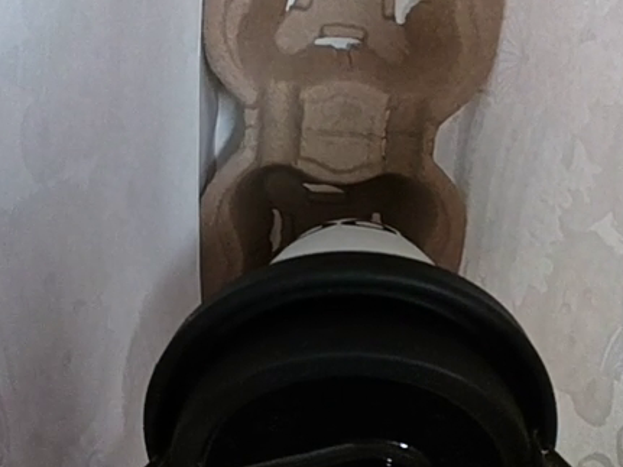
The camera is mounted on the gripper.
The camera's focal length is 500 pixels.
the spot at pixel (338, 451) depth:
8 centimeters
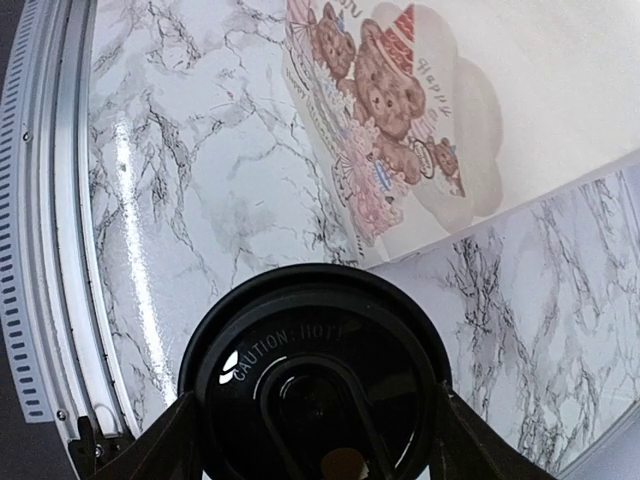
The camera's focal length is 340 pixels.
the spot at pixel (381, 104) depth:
16 centimeters
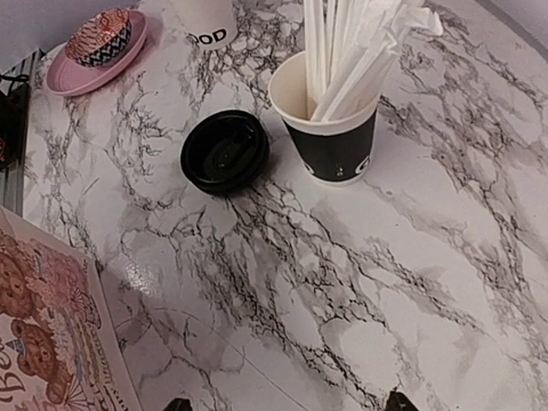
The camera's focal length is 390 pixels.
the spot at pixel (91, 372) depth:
28 centimeters
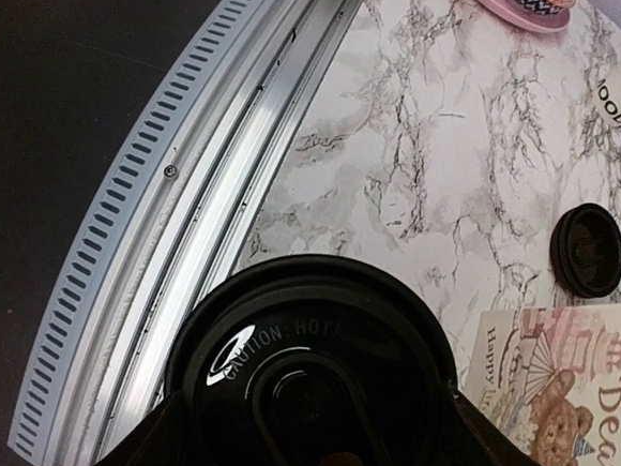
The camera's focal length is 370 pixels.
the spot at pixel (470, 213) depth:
30 centimeters
